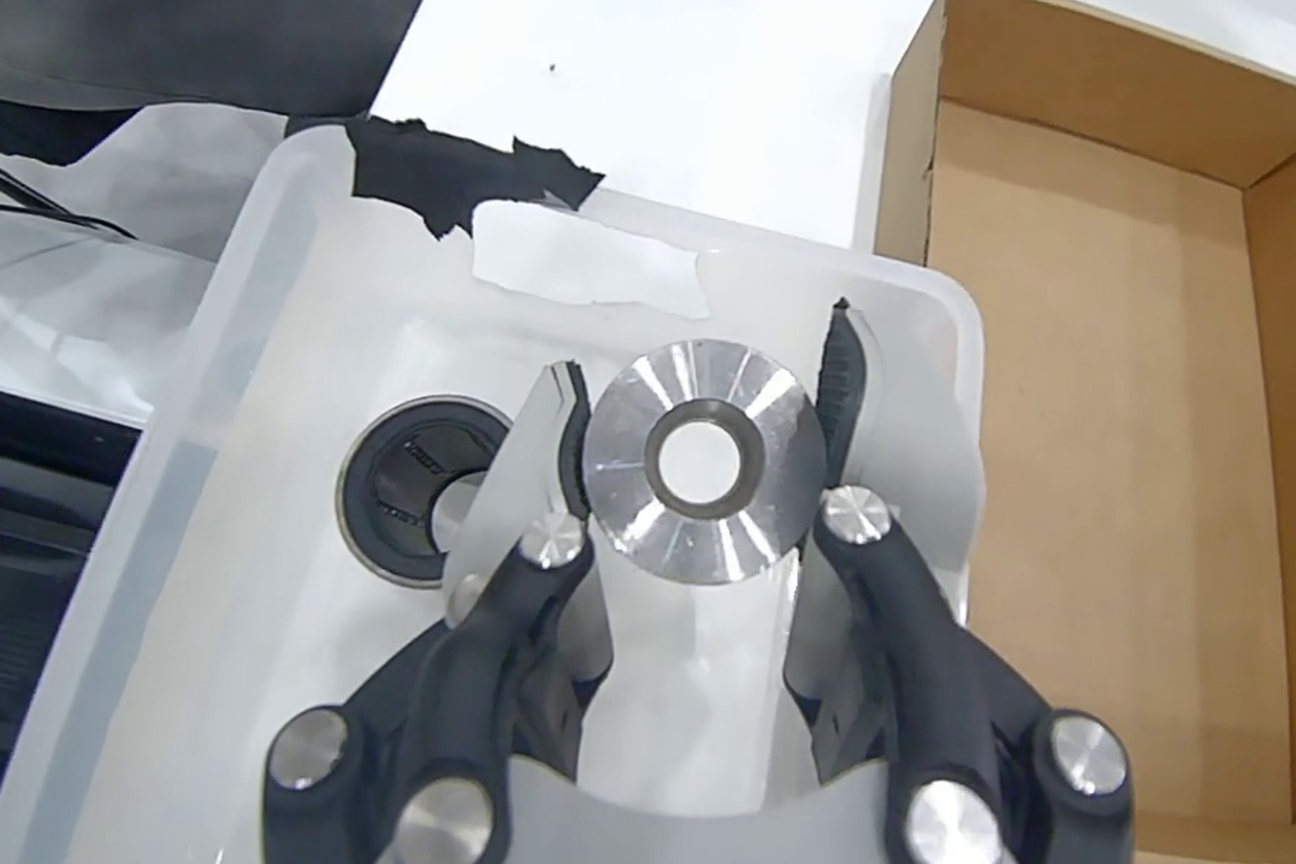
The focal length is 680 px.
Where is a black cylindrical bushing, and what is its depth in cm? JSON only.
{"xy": [414, 492], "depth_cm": 18.6}
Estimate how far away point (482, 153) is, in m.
0.180
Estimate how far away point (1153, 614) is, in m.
0.273
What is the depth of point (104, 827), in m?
0.193
